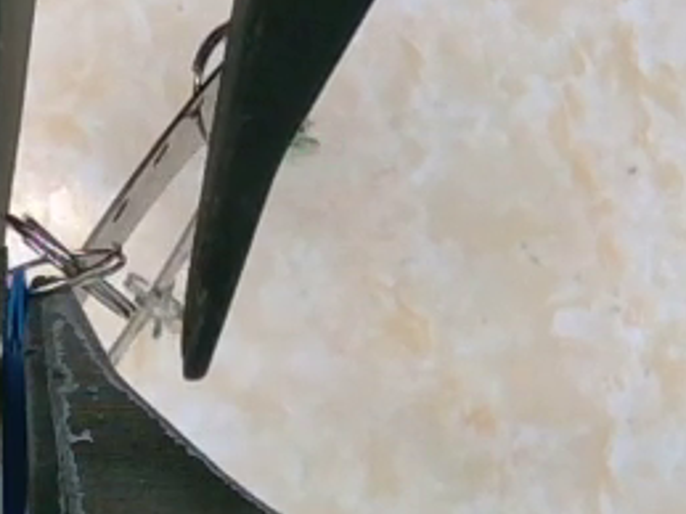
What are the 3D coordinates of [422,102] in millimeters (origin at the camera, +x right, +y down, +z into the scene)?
(32, -68, 516)

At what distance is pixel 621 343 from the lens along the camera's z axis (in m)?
0.528

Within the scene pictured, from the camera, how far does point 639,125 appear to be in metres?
0.532

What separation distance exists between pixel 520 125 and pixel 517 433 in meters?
0.129

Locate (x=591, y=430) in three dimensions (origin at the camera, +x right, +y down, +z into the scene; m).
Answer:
(0.098, 0.070, 0.525)

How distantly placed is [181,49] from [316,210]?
9.1 cm

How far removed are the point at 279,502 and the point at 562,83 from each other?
0.216m

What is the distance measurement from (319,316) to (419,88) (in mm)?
108

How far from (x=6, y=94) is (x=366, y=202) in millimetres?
369

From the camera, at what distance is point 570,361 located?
524 mm

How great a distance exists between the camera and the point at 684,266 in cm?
53.4

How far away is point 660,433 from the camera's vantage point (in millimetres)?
530

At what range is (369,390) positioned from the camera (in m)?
0.508

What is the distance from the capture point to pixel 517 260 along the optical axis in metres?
0.521

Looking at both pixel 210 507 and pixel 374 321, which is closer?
pixel 210 507

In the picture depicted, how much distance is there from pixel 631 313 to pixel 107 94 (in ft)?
0.786

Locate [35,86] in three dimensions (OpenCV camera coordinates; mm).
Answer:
(-133, -74, 485)

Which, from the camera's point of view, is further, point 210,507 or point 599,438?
point 599,438

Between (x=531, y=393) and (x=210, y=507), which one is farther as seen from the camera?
(x=531, y=393)

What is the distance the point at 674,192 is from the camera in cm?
53.4

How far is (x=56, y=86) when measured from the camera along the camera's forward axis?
487 mm
